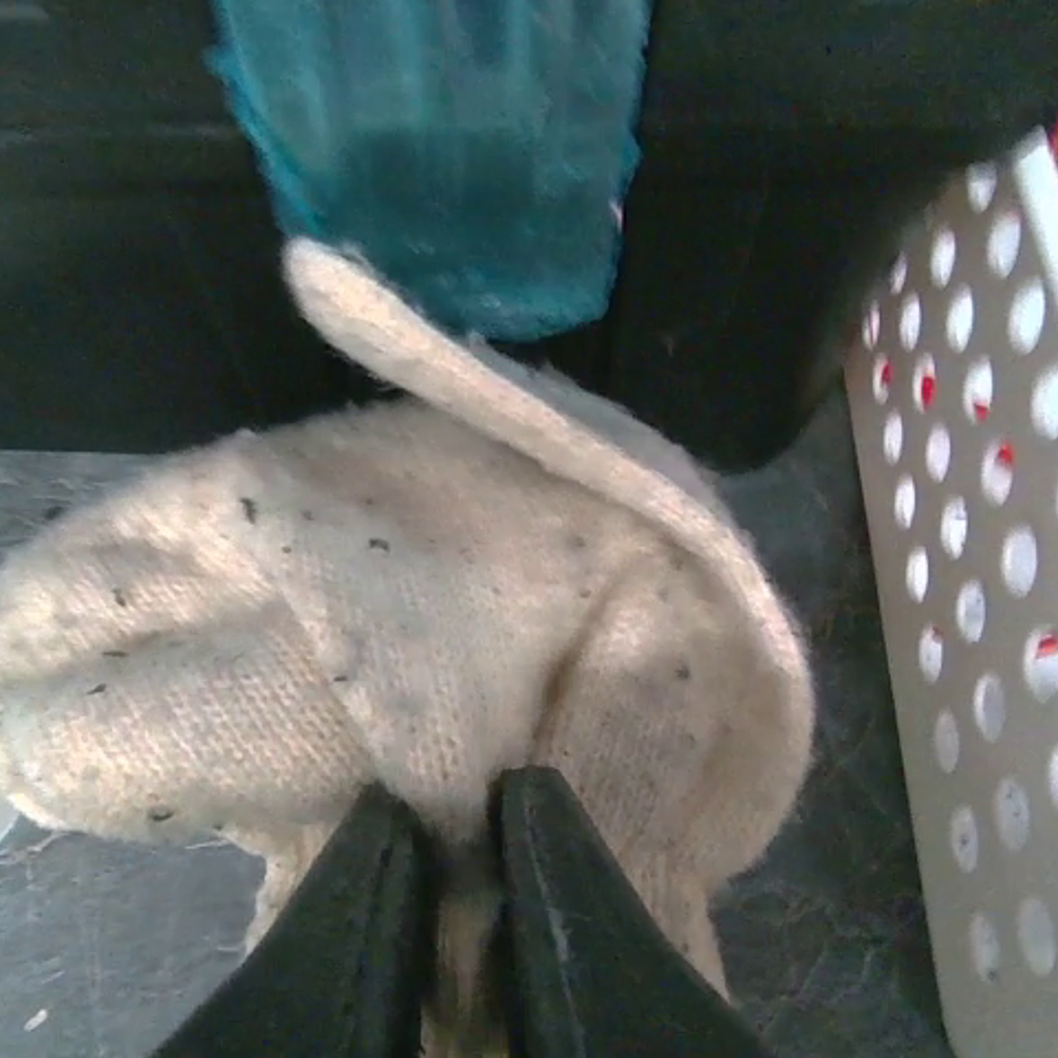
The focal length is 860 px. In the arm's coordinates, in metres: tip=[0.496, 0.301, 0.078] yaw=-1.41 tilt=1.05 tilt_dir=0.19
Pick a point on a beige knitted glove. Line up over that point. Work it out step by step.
Beige knitted glove: at (466, 583)
Spot straight below the gripper: (440, 820)
Offset right in the image ≈ 0.003 m
Offset up in the image ≈ 0.028 m
Image right, in the arm's axes = (cos(yaw), sin(yaw)) = (cos(-1.41), sin(-1.41)) = (0.160, -0.987)
Image up, in the arm's axes = (-sin(yaw), cos(yaw)) = (0.987, 0.160)
Move = offset right * image right + offset up * image up = 0.003 * (0.160, -0.987) + 0.028 * (0.987, 0.160) = (0.028, 0.002) m
New position = tip + move = (0.496, 0.301) + (0.028, 0.002) = (0.524, 0.303) m
Distance to move = sqrt(0.028^2 + 0.002^2) = 0.028 m
Lined up before moving (within 0.02 m)? 0.028 >= 0.02, so no
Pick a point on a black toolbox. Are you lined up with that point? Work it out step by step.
Black toolbox: at (5, 236)
Spot straight below the gripper: (440, 820)
Offset right in the image ≈ -0.065 m
Offset up in the image ≈ 0.081 m
Image right, in the arm's axes = (cos(yaw), sin(yaw)) = (cos(-1.41), sin(-1.41)) = (0.160, -0.987)
Image up, in the arm's axes = (-sin(yaw), cos(yaw)) = (0.987, 0.160)
Move = offset right * image right + offset up * image up = -0.065 * (0.160, -0.987) + 0.081 * (0.987, 0.160) = (0.070, 0.077) m
New position = tip + move = (0.496, 0.301) + (0.070, 0.077) = (0.566, 0.378) m
Distance to move = sqrt(0.070^2 + 0.077^2) = 0.104 m
Lined up (within 0.02 m)? 0.104 >= 0.02, so no
